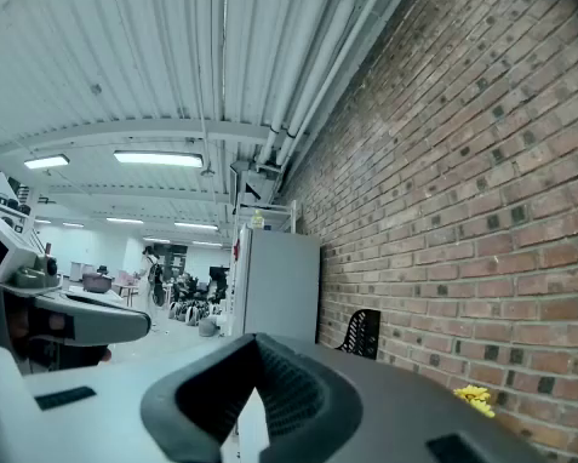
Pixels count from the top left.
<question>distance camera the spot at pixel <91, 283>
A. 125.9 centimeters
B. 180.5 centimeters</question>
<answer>A</answer>
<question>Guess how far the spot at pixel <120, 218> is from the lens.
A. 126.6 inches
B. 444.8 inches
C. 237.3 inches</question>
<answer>A</answer>
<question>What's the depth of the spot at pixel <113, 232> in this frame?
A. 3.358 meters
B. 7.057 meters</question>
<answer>A</answer>
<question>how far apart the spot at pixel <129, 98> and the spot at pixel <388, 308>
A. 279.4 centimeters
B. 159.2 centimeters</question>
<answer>A</answer>
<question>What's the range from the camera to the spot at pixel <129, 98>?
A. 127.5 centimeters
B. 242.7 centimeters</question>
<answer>A</answer>
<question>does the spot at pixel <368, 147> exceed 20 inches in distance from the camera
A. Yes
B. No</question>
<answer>A</answer>
